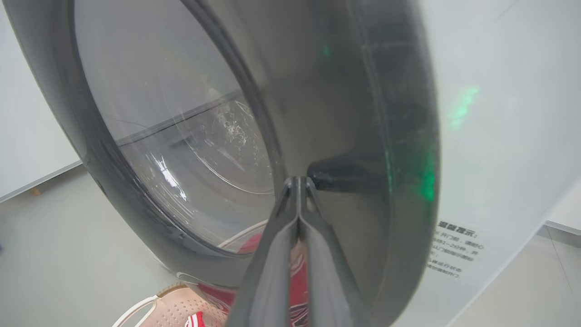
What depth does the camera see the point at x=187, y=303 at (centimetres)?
roughly 40.4 cm
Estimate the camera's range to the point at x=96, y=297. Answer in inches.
roughly 19.4 in
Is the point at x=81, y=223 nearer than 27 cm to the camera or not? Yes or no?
no
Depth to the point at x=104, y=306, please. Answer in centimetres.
roughly 47.6 cm
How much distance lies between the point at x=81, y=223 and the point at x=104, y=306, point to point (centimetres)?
roughly 31.9 cm
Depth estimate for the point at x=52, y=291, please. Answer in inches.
roughly 19.3 in
